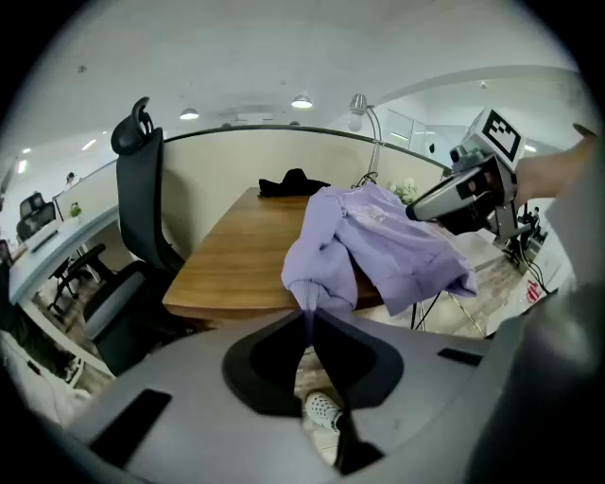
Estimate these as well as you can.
When you look at this picture and think about how far things are from the camera, which would you say is nearer, the spot at pixel <366, 323> or the spot at pixel <254, 290>? spot at pixel <366, 323>
Which one is closer to the lens, the spot at pixel <337, 316> or the spot at pixel <375, 150>, in this image? spot at pixel <337, 316>
Give the depth of the spot at pixel <371, 240> relative to the camera. I need it in cm. No need to be exact. Number only. 24
